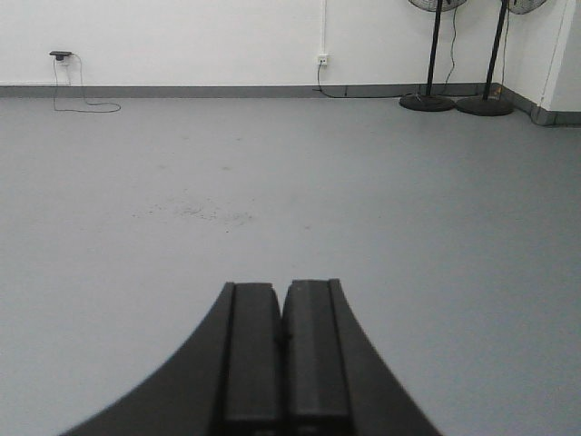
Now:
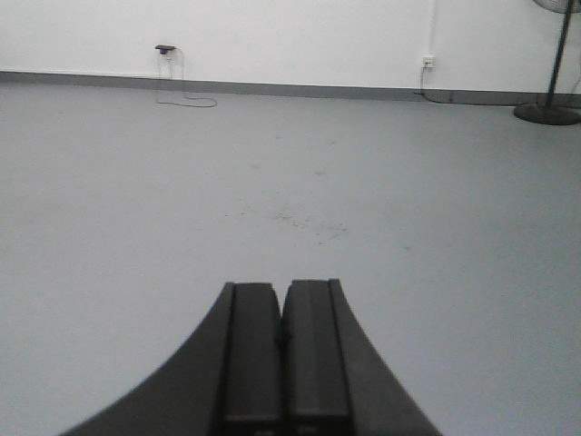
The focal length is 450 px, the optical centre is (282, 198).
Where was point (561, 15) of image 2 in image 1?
[433, 14]
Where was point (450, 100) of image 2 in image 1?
[345, 94]
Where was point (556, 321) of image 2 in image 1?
[430, 275]
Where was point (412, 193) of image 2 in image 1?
[312, 179]
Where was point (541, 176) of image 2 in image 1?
[421, 156]
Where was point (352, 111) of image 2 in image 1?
[256, 109]
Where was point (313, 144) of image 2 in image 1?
[220, 142]
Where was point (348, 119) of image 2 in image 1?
[252, 116]
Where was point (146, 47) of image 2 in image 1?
[39, 54]
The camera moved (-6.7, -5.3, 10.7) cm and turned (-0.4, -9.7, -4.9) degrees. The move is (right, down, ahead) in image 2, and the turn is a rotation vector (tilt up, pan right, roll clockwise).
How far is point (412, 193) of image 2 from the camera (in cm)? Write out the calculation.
Same point in image 1: (312, 179)
Lens distortion: small
Corrected for the turn = (312, 179) rotated by (0.4, 9.7, 4.9) degrees = (392, 181)
Disparity in x = 392 - 412 = -20 px
Pixels from centre = 392 - 282 = 110 px
Depth = (focal length × move right - pixels from centre × move ahead) / disparity = (450 × (-6.7) - 110 × 10.7) / (-20) = (-3015 - 1177) / (-20) = -4192 / (-20) = 209.6 cm
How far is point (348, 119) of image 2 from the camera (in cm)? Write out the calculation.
Same point in image 1: (252, 116)
Lens distortion: small
Corrected for the turn = (252, 116) rotated by (0.4, 9.7, 4.9) degrees = (336, 113)
Disparity in x = 336 - 348 = -12 px
Pixels from centre = 336 - 282 = 54 px
Depth = (focal length × move right - pixels from centre × move ahead) / disparity = (450 × (-6.7) - 54 × 10.7) / (-12) = (-3015 - 577.8) / (-12) = -3592.8 / (-12) = 299.4 cm
